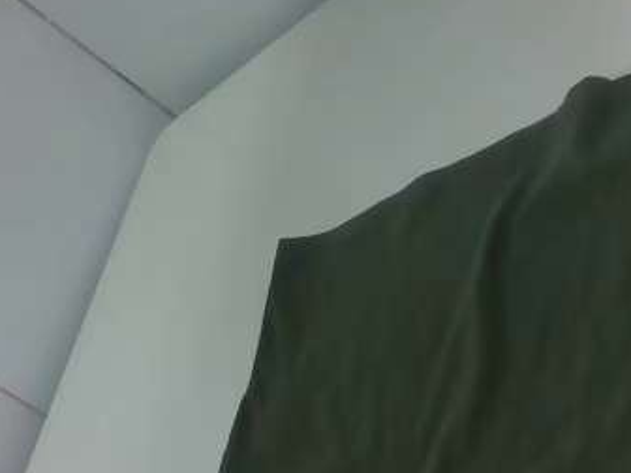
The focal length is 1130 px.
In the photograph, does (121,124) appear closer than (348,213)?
No

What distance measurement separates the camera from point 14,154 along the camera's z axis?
1.057 metres

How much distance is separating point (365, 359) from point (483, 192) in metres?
0.116

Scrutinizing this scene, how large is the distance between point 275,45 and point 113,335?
31.2 centimetres

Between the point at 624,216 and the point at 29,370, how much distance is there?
61.9 centimetres

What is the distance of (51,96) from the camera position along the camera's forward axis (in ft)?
3.616

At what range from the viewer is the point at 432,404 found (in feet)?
1.908

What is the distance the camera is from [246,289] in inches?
32.52

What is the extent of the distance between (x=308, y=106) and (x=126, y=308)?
241 mm

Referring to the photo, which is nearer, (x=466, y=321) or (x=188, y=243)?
(x=466, y=321)

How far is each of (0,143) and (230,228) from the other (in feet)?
0.909

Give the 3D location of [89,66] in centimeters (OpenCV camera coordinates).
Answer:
(-22.9, -17.3, 114.1)

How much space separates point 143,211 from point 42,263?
11.3 cm

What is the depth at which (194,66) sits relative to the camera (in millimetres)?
1128

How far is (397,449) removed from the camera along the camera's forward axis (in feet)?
1.913

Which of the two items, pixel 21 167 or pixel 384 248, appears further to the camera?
pixel 21 167

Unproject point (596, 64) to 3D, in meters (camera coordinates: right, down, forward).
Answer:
(0.154, -0.095, 0.650)

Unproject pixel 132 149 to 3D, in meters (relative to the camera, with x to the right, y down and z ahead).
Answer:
(-0.187, -0.090, 1.154)

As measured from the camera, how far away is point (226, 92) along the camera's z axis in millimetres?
1097

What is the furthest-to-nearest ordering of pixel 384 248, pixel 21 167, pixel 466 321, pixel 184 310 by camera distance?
pixel 21 167
pixel 184 310
pixel 384 248
pixel 466 321

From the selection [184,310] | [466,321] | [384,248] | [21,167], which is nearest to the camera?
[466,321]

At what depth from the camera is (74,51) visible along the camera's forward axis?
113.4 cm

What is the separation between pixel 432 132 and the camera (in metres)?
0.748
